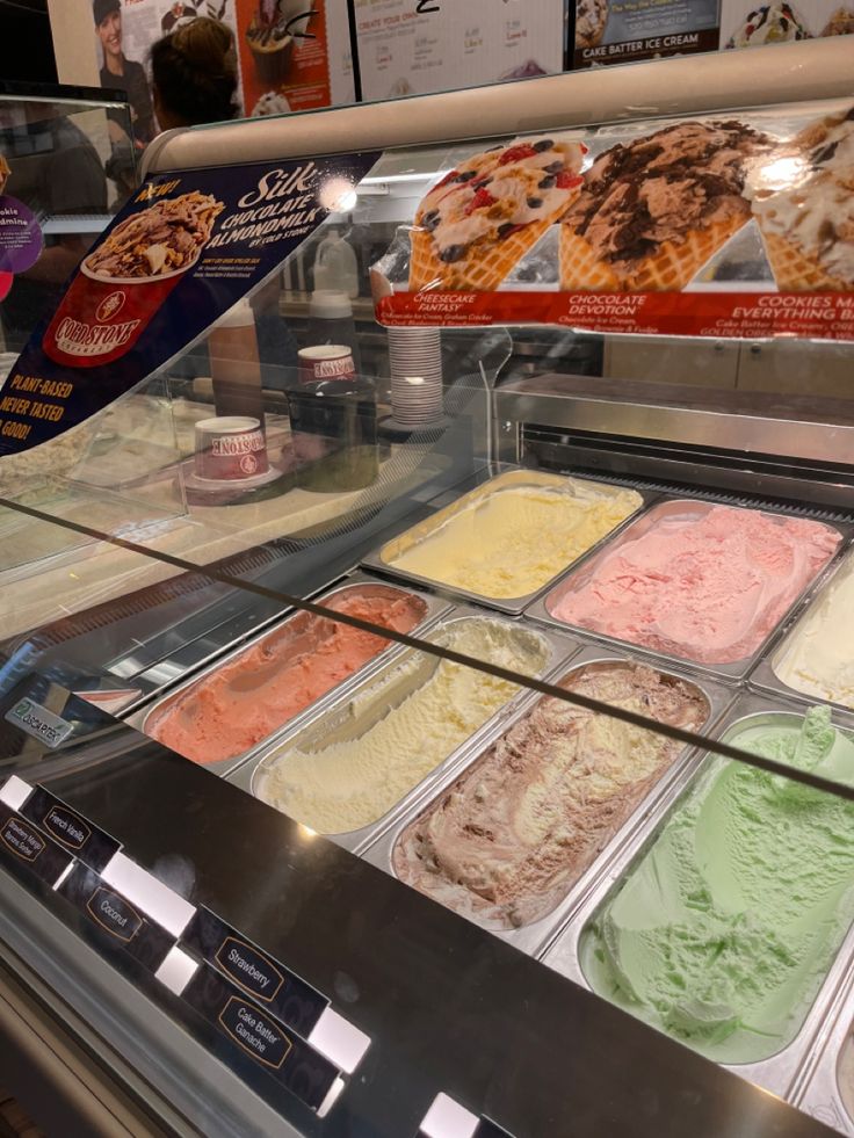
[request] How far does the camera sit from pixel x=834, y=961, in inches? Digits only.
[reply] 25.3
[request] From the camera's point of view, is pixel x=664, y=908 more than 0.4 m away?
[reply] Yes
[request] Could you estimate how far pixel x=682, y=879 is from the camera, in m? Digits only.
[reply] 0.699
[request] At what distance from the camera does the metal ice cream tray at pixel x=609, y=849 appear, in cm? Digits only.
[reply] 71.2
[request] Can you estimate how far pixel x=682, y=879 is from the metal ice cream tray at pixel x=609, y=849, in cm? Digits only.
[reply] 4.7
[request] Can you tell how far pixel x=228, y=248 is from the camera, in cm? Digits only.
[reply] 78.4
